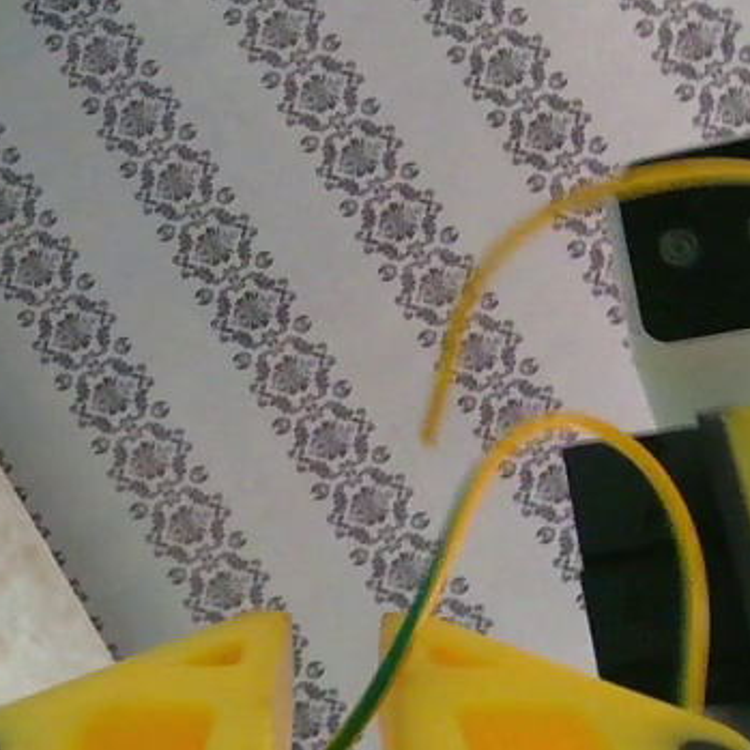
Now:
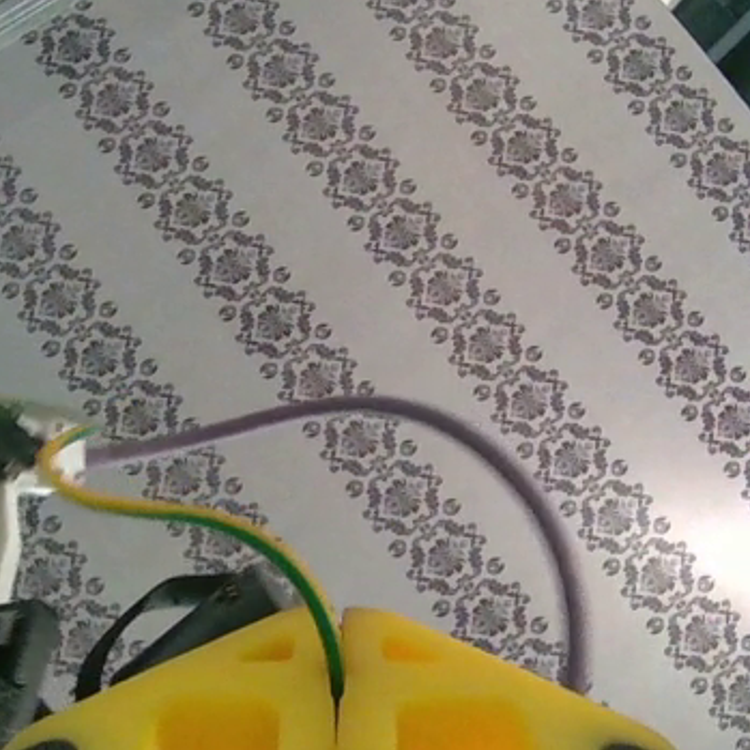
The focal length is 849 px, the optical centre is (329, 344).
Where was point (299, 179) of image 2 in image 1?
out of view
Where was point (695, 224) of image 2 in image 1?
out of view
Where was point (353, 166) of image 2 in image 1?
out of view
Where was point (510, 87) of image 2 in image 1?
out of view
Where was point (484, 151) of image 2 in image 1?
out of view
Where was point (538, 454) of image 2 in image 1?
out of view
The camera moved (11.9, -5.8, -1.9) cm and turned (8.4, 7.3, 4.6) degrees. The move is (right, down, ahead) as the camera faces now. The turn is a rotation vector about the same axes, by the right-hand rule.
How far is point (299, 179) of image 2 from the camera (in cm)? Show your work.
In image 1: out of view, so can't triangulate
Estimated depth: about 72.9 cm
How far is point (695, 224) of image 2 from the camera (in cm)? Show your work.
In image 1: out of view, so can't triangulate
Estimated depth: about 74.2 cm
